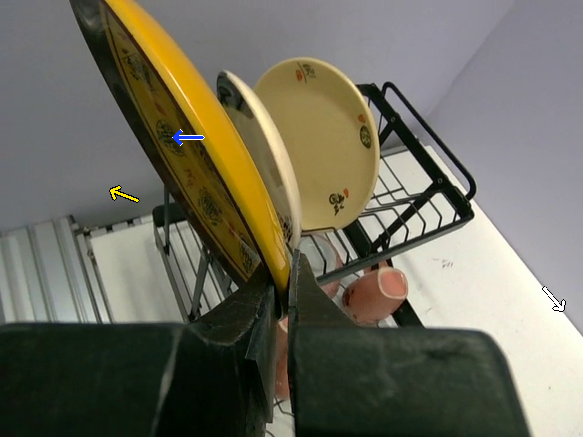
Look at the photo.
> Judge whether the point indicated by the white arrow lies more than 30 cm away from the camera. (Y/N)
Y.
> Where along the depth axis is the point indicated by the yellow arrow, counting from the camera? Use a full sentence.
The distance between the lens and the point indicated by the yellow arrow is 49.8 cm.
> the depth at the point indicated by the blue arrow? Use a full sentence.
Measured from the camera, the point indicated by the blue arrow is 18.5 cm away.
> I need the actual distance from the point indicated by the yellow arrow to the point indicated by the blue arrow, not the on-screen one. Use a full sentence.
The distance of the point indicated by the yellow arrow from the point indicated by the blue arrow is about 37.0 cm.
